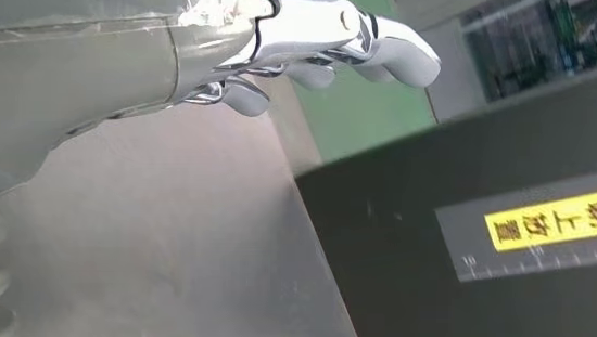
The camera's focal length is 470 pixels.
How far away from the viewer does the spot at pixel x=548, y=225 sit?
23.9 centimeters.
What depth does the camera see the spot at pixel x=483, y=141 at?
24.8 centimeters.
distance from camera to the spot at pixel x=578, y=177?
22.6 centimeters.
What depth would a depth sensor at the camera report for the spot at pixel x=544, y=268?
24.4 centimeters.
